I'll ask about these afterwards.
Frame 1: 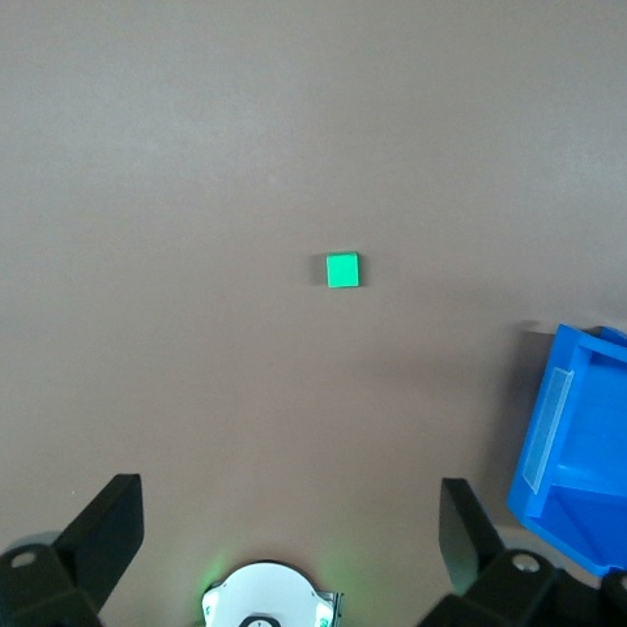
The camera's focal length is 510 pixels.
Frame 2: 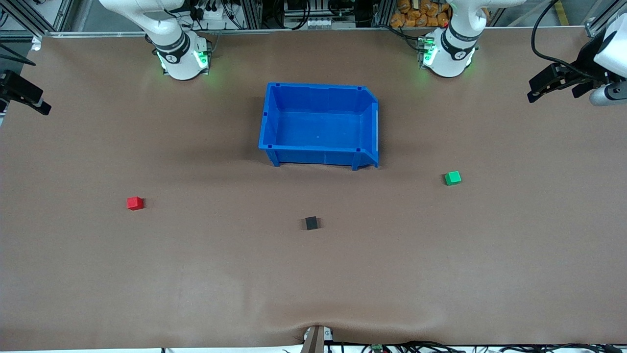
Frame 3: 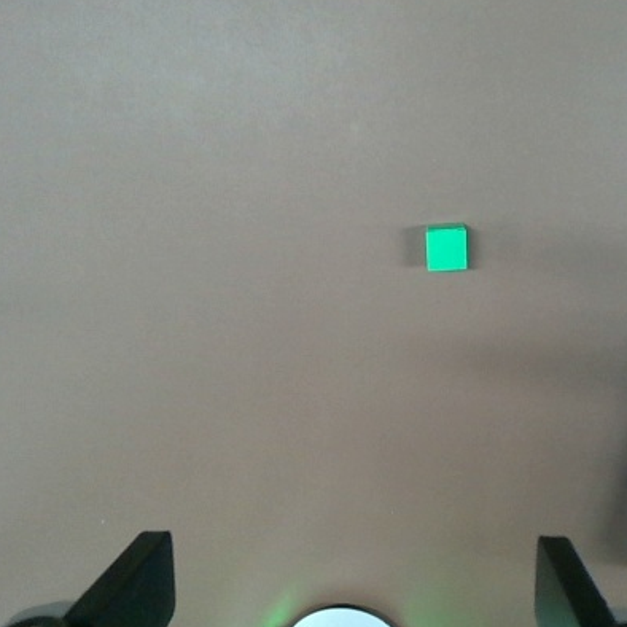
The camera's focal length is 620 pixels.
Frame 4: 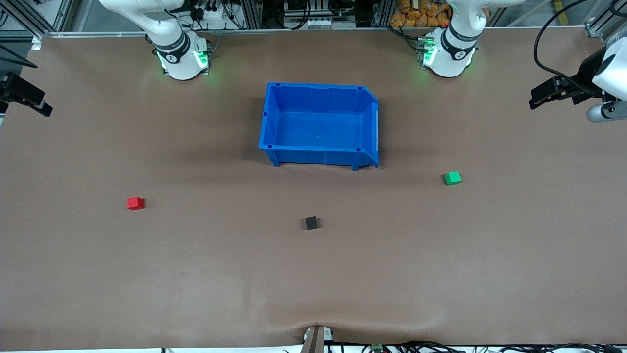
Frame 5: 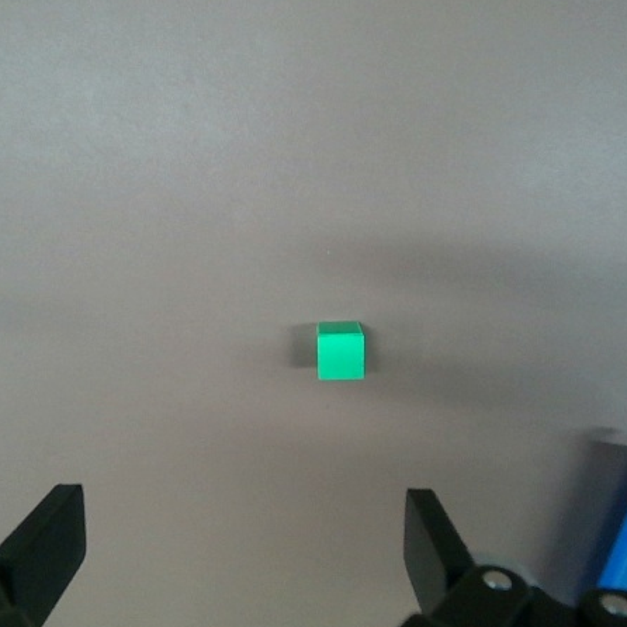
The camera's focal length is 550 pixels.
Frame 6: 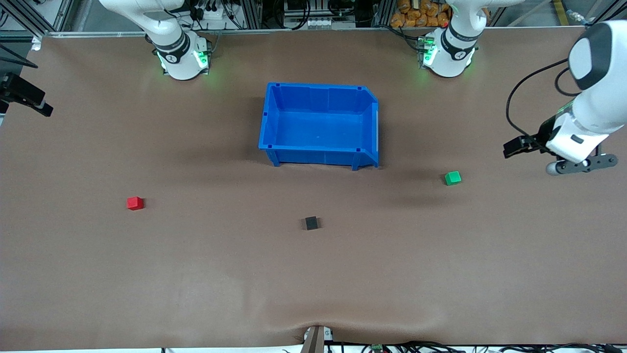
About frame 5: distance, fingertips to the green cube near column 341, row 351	241 millimeters.
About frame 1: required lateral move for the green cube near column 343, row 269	Right.
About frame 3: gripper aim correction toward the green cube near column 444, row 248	Right by 53 millimeters, up by 110 millimeters.
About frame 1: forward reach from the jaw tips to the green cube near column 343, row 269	416 millimeters.
